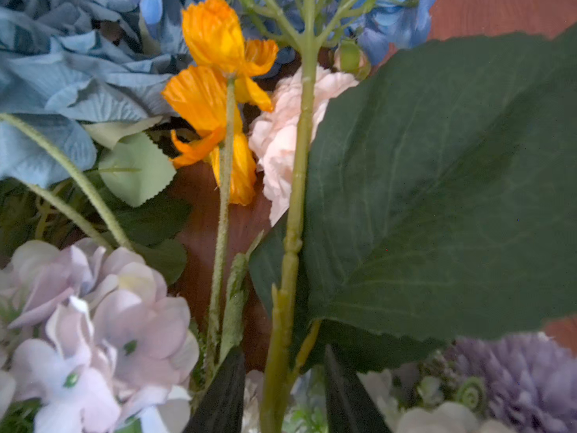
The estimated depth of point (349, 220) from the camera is 10.5 cm.
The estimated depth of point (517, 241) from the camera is 6.3 cm.
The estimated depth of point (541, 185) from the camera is 6.6 cm.
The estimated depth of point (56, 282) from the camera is 9.7 cm.
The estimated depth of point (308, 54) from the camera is 12.3 cm.
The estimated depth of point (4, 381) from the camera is 8.0 cm.
